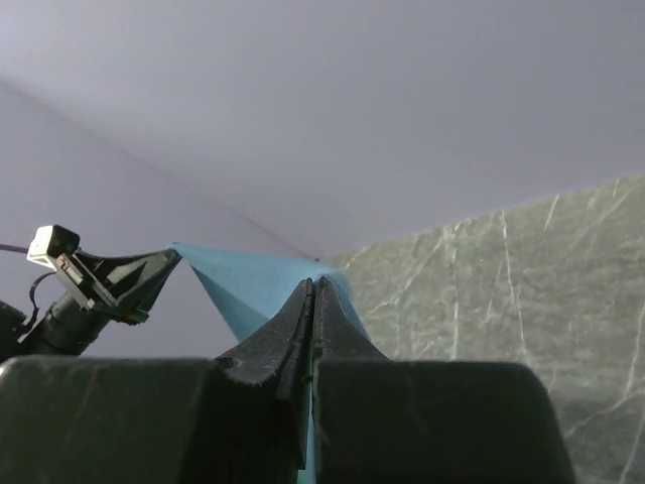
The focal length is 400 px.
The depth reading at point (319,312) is 108 mm.
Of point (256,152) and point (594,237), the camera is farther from point (256,152).
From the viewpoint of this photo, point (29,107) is 774 mm away.
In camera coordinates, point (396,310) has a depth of 770 mm.
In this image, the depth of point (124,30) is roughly 572 mm.
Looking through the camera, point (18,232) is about 733 mm away.
